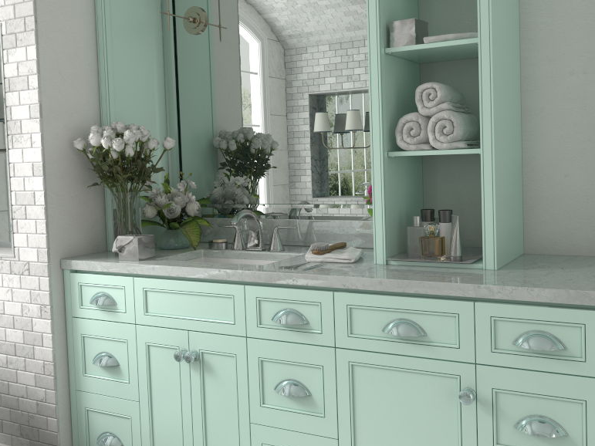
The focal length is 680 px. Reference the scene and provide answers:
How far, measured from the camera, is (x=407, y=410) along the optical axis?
245 centimetres

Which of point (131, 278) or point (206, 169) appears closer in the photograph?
point (131, 278)

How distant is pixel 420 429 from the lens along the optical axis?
2.43 meters

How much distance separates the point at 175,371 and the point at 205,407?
0.21 metres

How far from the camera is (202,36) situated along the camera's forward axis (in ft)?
12.0

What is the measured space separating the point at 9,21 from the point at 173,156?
1048 mm

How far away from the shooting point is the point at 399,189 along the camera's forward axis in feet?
9.36

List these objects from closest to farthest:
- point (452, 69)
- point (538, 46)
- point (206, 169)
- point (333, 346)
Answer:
point (333, 346)
point (538, 46)
point (452, 69)
point (206, 169)

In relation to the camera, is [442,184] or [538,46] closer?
[538,46]

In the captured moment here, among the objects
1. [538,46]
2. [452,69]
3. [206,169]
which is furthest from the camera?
[206,169]

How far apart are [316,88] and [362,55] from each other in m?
0.29

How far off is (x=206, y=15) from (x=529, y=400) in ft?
8.25

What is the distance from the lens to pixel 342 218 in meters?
3.30

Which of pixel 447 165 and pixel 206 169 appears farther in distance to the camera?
pixel 206 169

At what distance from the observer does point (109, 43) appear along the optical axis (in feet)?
11.3

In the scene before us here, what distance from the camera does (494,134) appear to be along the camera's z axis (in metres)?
2.47

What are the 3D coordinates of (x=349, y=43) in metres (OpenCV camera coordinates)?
(0.25, -0.85, 3.20)

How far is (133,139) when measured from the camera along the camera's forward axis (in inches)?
125

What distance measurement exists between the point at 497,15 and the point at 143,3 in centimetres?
198

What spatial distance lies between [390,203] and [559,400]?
3.26ft

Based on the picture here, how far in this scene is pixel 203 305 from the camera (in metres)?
2.89

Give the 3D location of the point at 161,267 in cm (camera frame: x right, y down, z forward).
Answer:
(-58, 19, 297)

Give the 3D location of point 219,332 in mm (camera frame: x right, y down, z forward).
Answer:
(-319, 448, 2852)
